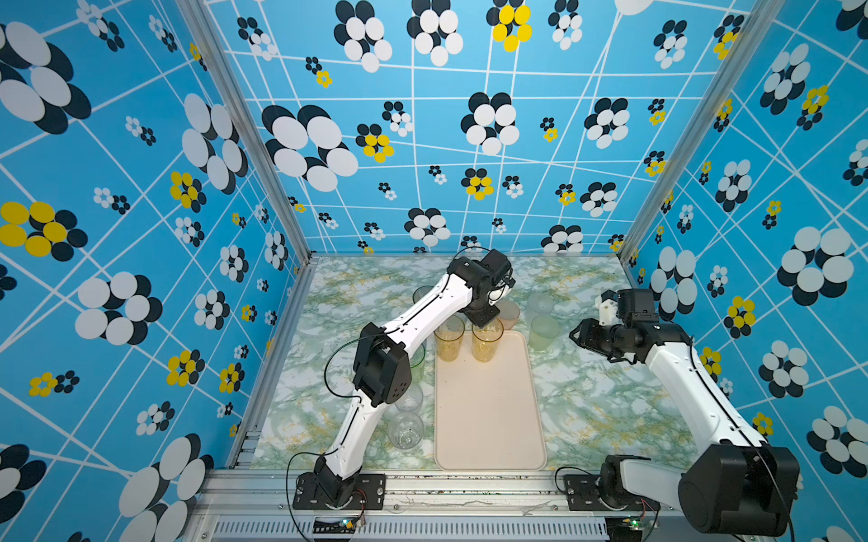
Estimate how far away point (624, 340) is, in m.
0.633
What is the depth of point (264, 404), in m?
0.908
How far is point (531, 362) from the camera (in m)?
0.948
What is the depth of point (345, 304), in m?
1.097
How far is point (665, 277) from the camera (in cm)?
104.1
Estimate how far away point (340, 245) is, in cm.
125.0
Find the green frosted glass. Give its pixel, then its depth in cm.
(540, 340), 99.2 cm
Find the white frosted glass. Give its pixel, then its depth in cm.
(539, 303), 103.1 cm
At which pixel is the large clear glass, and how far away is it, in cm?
(405, 429), 83.8 cm
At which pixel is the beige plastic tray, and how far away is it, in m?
(484, 416), 0.849 m
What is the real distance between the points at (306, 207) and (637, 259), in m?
1.173
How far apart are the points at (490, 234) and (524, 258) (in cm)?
15.4
